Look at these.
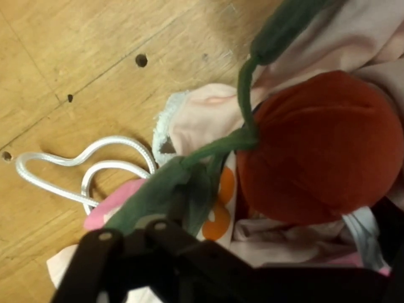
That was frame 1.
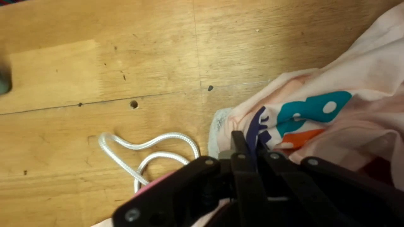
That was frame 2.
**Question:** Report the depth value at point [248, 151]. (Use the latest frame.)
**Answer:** 14.3cm.

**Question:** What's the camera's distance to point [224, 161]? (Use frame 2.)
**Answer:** 13.0cm.

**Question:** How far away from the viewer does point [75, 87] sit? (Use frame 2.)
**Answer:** 28.0cm.

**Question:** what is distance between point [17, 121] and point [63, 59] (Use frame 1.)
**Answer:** 7.4cm.

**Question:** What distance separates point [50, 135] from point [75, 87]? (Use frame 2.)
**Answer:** 6.8cm.

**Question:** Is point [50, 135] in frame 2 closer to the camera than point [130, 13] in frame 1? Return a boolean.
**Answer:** False

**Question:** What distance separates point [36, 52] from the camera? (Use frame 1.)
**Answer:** 25.3cm.

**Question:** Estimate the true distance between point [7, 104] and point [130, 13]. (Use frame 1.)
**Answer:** 13.8cm.

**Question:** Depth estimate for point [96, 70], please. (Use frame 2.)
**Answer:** 27.6cm.

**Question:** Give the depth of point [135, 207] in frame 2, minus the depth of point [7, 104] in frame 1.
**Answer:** -18.5cm.

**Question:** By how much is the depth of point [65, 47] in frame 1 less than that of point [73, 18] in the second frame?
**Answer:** 3.8cm.

